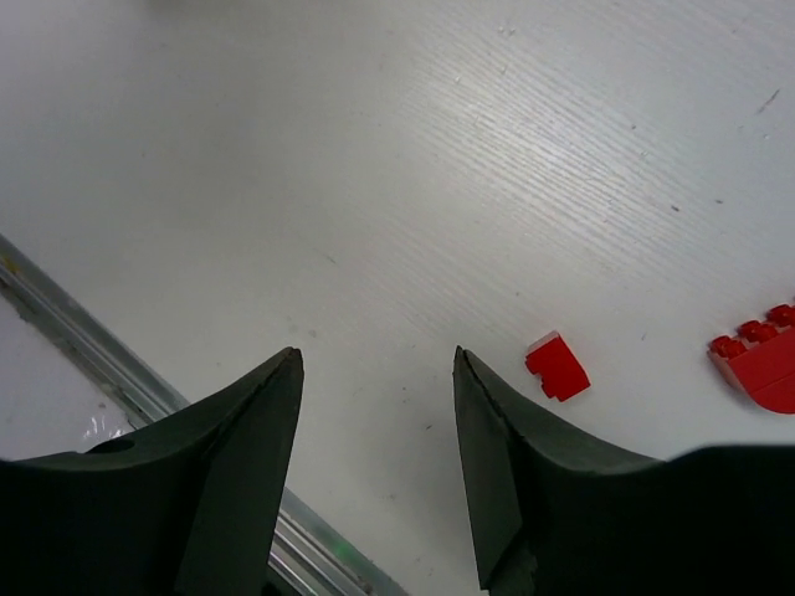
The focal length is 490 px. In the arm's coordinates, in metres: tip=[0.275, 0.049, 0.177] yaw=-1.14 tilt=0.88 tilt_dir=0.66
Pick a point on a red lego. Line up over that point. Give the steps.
Red lego: at (550, 359)
Spot straight below the gripper: (456, 321)
Gap right in the picture ≈ 0.057 m
Gap up in the picture ≈ -0.017 m
Picture right, in the arm's axes = (cos(yaw), sin(yaw)) = (cos(-1.14), sin(-1.14)) = (0.418, -0.909)
Picture up, in the arm's axes = (-sin(yaw), cos(yaw)) = (0.909, 0.418)
Move = gap right × picture right + gap up × picture up = 0.057 × (0.418, -0.909) + (-0.017) × (0.909, 0.418) = (0.008, -0.059) m
Target = tip + move = (0.275, 0.049) + (0.008, -0.059) = (0.283, -0.010) m
Distance to move = √(0.008² + (-0.059)²) = 0.060 m
Lined up to begin with (within 0.02 m)? 0.060 ≥ 0.02, so no
